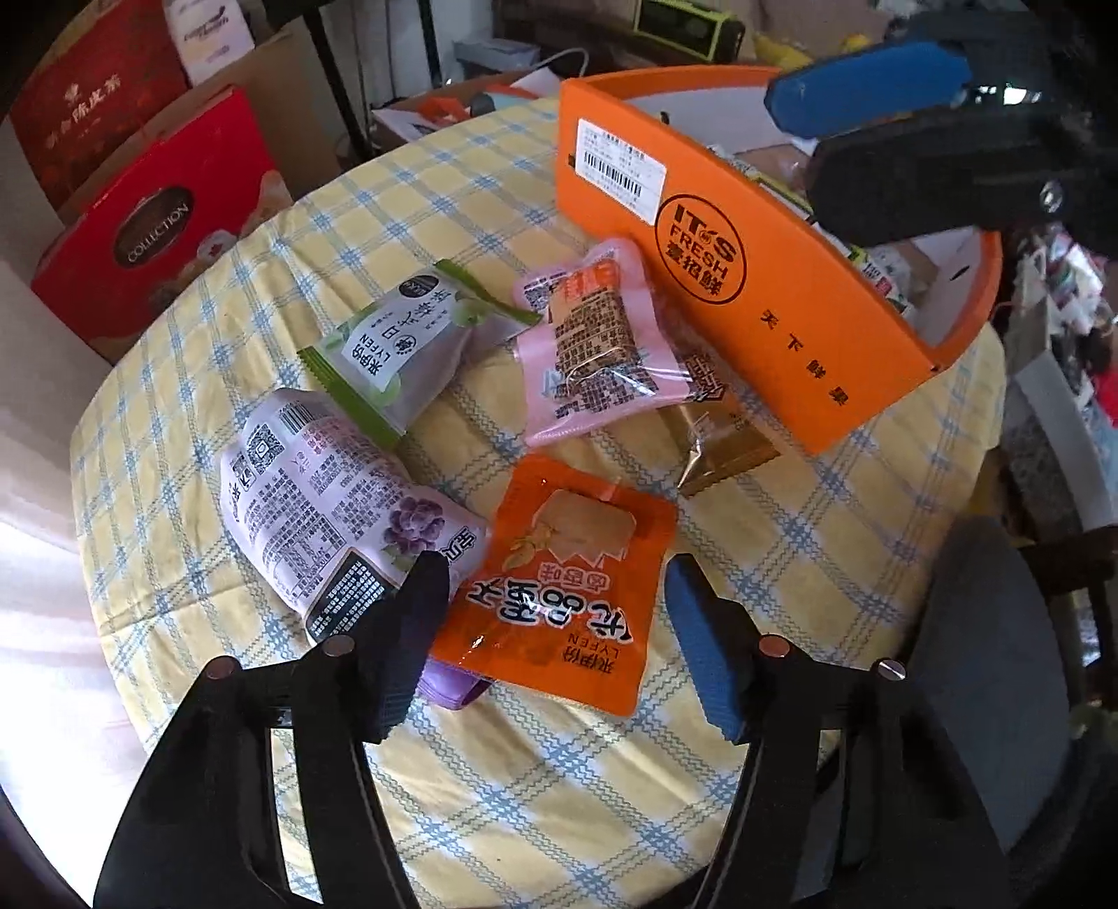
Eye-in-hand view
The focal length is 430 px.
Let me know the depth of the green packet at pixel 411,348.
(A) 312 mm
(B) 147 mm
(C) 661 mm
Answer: B
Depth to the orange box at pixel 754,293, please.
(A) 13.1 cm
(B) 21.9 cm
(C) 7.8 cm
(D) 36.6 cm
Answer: A
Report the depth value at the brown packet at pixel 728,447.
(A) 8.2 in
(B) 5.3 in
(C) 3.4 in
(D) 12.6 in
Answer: B
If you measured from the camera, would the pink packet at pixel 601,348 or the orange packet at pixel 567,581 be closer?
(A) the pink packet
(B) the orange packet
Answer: B
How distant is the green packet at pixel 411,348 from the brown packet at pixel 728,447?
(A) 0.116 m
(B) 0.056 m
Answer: A
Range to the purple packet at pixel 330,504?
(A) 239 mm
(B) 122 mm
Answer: B
